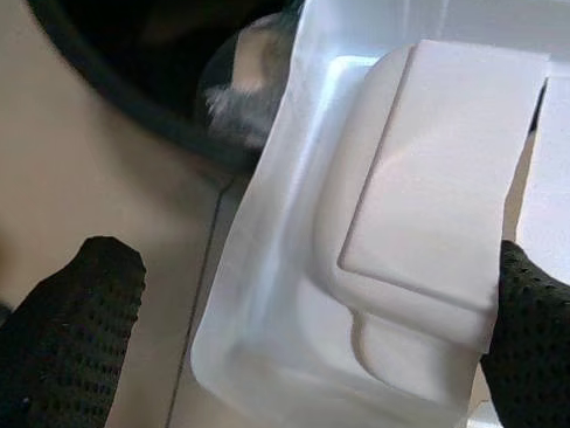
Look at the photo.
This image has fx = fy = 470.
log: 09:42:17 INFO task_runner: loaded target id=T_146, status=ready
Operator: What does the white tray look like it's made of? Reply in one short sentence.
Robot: It looks like it's made of thin plastic.
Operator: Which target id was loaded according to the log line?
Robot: Target id T_146
Operator: How much farther from the viewer is the spot at <133, 226> than the tray at <389, 255>?
Robot: 31.8 centimeters
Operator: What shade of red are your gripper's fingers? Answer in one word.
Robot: Black
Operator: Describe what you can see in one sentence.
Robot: Two dark, textured gripper fingers are at the edges of the view, with a white tray holding a smooth, rounded white object and a dark round container on a light surface behind it.
